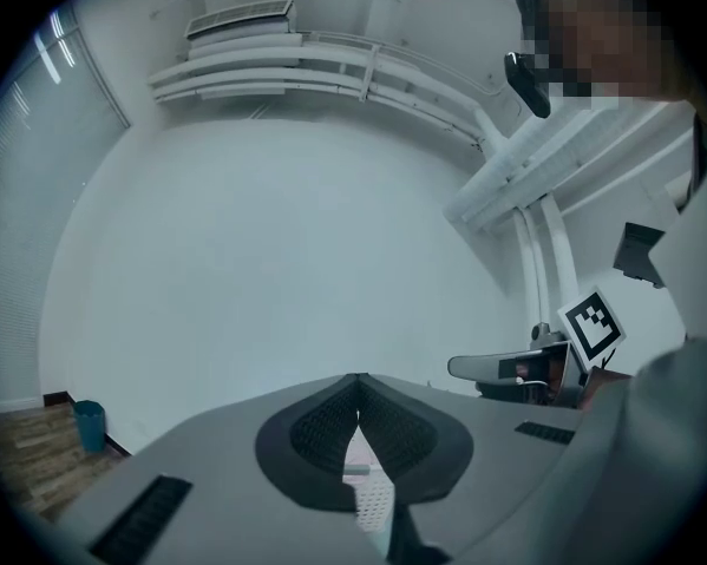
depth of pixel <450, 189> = 118.4 cm
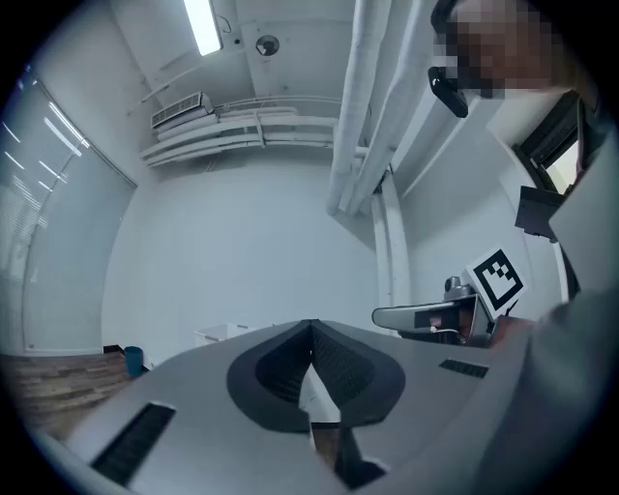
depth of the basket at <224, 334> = 82.5 cm
